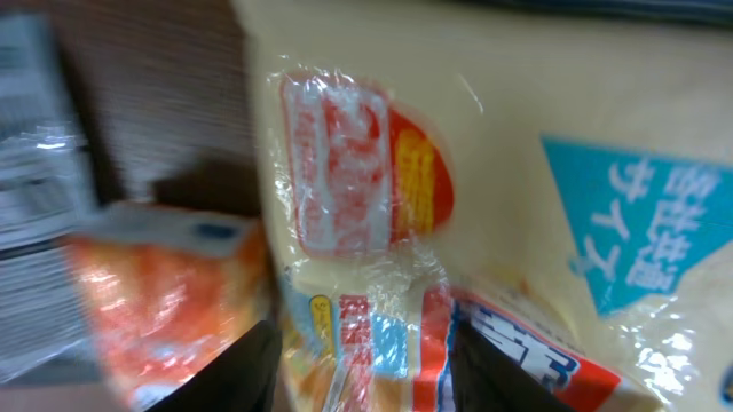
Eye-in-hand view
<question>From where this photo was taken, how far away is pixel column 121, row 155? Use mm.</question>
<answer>It's about 122 millimeters away.</answer>
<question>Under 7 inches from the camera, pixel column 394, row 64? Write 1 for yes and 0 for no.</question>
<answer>1</answer>
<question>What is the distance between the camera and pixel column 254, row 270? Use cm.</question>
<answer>Approximately 10.6 centimeters.</answer>
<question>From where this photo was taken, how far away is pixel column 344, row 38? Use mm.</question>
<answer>The depth is 92 millimeters.</answer>
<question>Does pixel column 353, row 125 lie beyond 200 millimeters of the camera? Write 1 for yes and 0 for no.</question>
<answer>0</answer>
